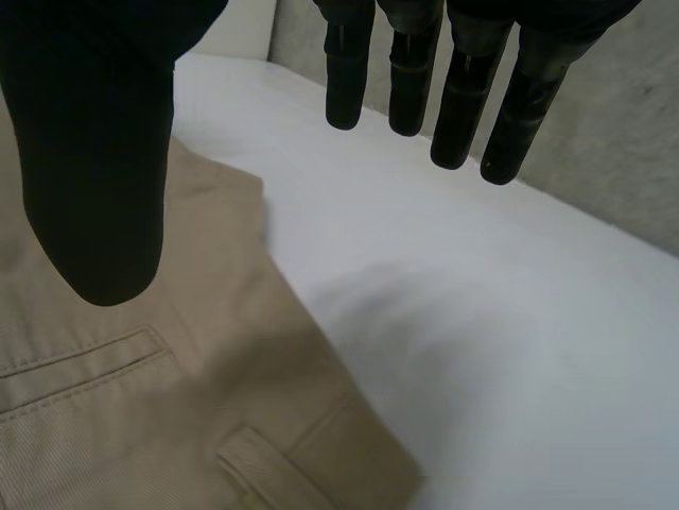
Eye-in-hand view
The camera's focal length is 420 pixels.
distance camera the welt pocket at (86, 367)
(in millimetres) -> 168 mm
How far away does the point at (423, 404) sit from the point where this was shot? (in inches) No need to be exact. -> 8 in
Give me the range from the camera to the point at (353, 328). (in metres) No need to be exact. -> 0.23 m
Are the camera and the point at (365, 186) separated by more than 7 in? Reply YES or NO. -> YES
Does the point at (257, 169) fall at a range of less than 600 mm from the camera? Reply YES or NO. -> YES
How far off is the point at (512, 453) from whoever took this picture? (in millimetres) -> 184 mm
